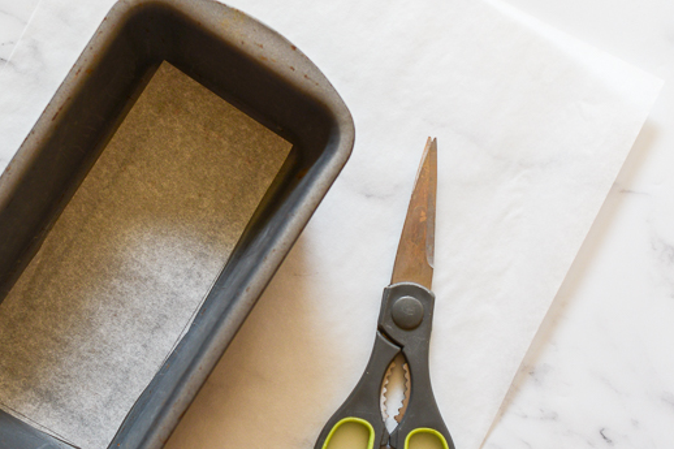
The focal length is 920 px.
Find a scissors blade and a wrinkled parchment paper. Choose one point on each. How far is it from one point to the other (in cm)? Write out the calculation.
Scissors blade: pixel (419, 225), depth ≈ 46.9 cm
Wrinkled parchment paper: pixel (318, 314), depth ≈ 47.9 cm
Offset across the image ≈ 6.8 cm
Depth offset = 47.9 - 46.9 = 1.0 cm
Straight-line distance = √(offset across the image² + depth offset²) = √(6.8² + 1.0²) = 6.9 cm
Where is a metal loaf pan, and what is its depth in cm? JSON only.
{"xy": [38, 207], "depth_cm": 44.9}
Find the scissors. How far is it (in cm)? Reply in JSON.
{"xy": [418, 387], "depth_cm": 46.5}
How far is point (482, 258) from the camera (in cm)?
48.0
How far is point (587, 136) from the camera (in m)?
0.485
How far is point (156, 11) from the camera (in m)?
0.431
